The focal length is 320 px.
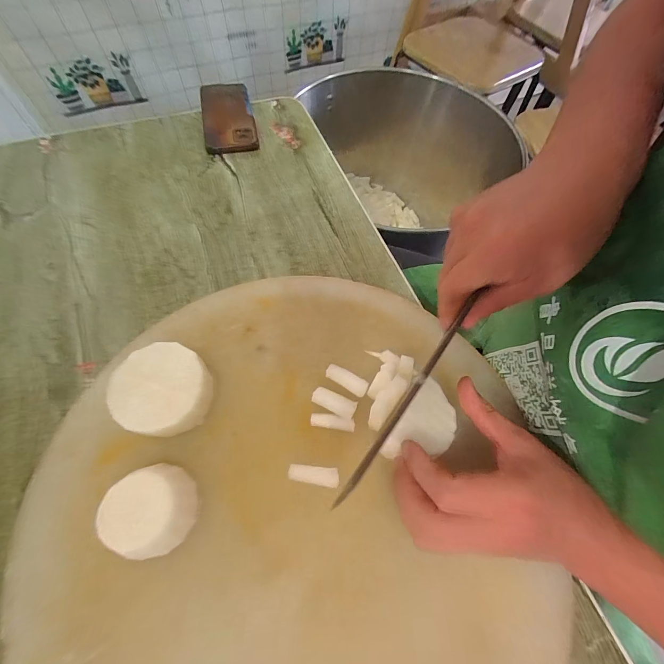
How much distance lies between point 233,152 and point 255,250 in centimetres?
18.8

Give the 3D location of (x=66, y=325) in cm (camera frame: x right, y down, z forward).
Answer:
(-27.6, -0.6, 32.9)

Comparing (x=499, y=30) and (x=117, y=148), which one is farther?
(x=499, y=30)

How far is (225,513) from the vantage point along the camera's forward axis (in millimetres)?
243

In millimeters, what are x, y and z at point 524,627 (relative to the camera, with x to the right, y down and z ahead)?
(140, 214, 230)

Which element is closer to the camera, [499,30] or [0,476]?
[0,476]

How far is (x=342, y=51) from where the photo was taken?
1016mm

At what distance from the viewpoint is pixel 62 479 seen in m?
0.247

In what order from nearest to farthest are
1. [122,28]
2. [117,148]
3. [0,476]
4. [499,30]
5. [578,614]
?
1. [578,614]
2. [0,476]
3. [117,148]
4. [122,28]
5. [499,30]

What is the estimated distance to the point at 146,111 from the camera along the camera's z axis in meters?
0.900

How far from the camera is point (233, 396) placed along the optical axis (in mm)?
283

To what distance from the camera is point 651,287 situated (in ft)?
0.569

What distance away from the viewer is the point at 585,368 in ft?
0.685

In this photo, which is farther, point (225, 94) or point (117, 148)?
point (225, 94)

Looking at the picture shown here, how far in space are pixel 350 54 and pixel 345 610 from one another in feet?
4.495

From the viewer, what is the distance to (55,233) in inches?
15.04

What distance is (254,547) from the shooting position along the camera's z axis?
0.234m

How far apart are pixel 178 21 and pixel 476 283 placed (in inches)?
42.29

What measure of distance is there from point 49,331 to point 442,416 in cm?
39.2

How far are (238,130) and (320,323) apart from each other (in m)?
0.353

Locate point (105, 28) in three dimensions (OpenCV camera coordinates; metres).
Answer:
(-0.534, -0.714, 0.745)

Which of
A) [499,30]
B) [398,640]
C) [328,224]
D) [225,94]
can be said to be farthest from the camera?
[499,30]

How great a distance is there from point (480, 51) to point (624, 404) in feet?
3.678
